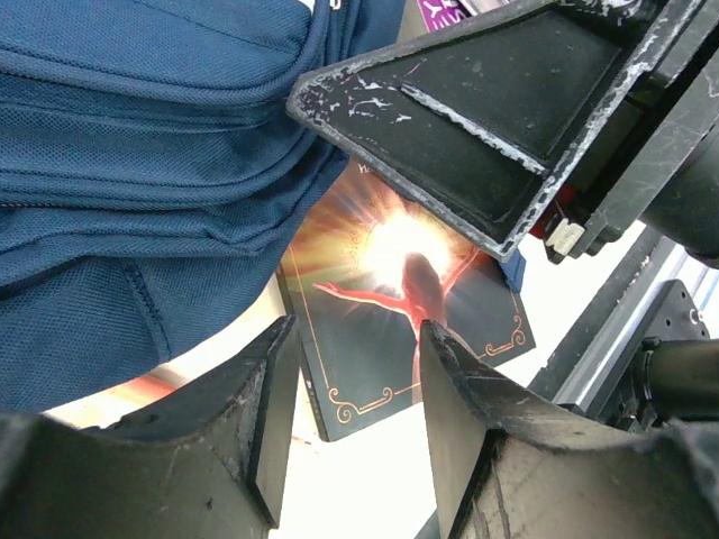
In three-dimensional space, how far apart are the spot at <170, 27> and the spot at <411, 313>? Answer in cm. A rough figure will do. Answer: Best guess: 17 cm.
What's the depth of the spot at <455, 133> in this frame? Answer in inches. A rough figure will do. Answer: Close to 5 in.
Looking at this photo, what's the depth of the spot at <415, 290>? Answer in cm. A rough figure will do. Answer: It's 26 cm away.
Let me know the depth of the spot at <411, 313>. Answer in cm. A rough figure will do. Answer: Around 26 cm.
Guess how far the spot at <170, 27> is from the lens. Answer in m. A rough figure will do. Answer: About 0.13 m from the camera.
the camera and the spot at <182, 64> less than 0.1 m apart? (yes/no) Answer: No
